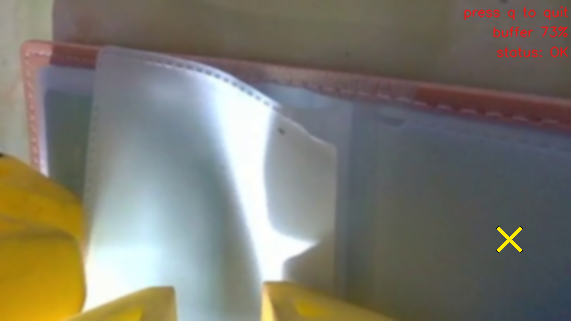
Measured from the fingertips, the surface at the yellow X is 5 centimetres away.
